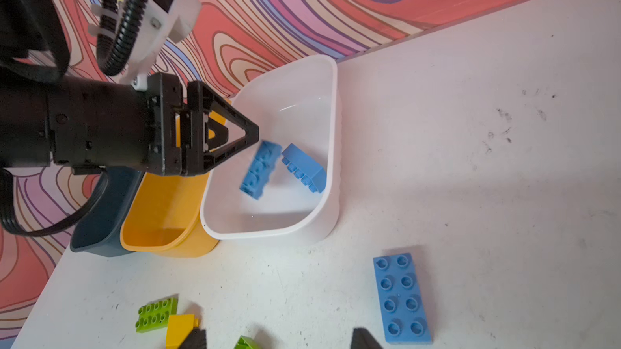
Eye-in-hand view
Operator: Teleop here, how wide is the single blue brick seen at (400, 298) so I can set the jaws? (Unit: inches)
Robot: Around 1.3 in across.
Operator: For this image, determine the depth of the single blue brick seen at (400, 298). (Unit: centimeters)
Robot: 21.6 cm, roughly.
